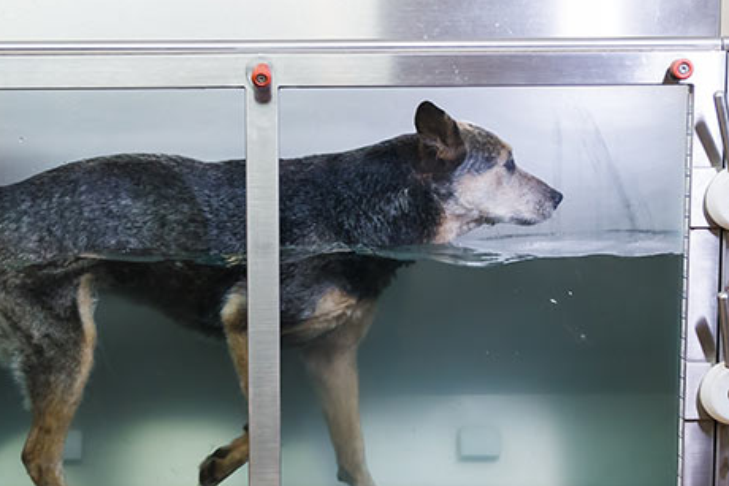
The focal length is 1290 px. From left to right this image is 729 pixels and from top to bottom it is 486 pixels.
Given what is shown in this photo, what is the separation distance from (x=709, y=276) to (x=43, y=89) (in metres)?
0.81

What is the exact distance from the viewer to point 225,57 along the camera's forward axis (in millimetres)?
1495

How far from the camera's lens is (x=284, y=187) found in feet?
4.98

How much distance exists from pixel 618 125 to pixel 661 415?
351 millimetres

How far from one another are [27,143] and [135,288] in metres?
0.21

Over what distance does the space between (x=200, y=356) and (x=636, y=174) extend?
557mm

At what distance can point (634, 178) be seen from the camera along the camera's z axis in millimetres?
1545

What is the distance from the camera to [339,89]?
152 cm

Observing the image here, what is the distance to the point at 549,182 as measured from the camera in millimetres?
1537

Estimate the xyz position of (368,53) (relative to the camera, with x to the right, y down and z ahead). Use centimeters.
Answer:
(0, -22, 150)

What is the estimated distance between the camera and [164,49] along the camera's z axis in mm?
1496

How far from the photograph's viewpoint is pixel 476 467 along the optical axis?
1.57 metres

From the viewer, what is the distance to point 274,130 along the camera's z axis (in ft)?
4.93

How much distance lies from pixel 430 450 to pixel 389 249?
0.82 ft

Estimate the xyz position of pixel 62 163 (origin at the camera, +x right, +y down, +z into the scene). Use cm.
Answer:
(-35, -9, 150)

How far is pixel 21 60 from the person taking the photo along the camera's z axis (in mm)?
1478

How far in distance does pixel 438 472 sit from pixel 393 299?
219 millimetres

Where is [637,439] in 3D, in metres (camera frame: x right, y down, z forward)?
(0.33, 0.24, 1.57)
